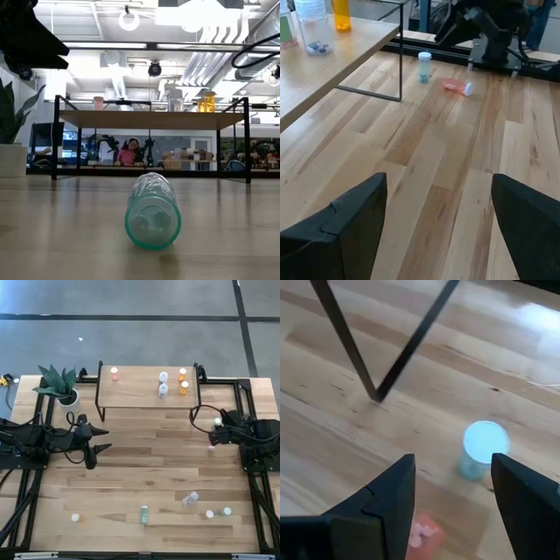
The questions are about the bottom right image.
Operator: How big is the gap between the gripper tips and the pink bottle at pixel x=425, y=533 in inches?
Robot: ~3.8 inches
